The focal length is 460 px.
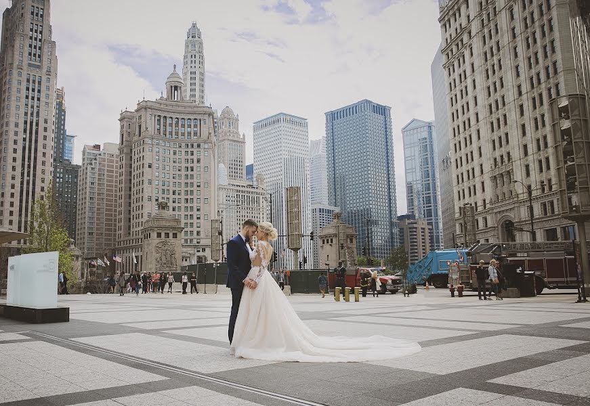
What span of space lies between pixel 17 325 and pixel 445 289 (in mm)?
35654

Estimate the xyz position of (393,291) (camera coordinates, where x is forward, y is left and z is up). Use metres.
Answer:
(35.25, -7.64, -6.88)

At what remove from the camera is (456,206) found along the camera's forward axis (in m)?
77.5

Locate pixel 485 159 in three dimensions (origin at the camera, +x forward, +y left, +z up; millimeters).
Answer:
(67625, -28198, 6472)

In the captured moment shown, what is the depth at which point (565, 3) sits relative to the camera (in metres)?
51.7

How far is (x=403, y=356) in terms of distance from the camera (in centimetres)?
688

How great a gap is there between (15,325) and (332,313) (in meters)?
9.41

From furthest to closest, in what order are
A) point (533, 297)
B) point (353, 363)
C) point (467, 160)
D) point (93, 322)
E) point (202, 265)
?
point (467, 160), point (202, 265), point (533, 297), point (93, 322), point (353, 363)

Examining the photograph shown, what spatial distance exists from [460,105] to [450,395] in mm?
78595

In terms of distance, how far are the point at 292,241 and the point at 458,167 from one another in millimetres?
53736

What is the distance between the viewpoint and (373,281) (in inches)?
1193

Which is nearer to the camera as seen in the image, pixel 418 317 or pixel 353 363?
pixel 353 363

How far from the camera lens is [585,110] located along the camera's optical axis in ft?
83.7

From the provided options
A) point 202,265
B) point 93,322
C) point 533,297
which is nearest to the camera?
point 93,322

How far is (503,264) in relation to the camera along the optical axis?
2472 centimetres

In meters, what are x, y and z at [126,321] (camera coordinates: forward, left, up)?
(13.02, 4.81, -3.39)

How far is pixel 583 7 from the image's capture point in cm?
3175

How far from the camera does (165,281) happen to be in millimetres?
48469

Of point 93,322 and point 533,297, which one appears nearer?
point 93,322

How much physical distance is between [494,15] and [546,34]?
45.5 ft

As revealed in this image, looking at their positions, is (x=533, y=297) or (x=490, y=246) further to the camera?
(x=490, y=246)

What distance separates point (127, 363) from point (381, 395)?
3819 millimetres

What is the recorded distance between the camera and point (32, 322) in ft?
41.8
